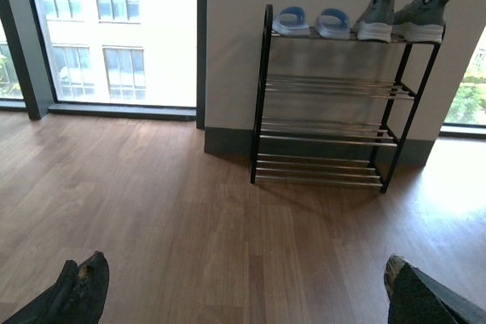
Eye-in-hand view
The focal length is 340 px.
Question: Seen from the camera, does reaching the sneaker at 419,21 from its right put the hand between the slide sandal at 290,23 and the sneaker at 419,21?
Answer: no

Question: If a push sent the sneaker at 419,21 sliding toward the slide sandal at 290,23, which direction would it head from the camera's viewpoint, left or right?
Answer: left

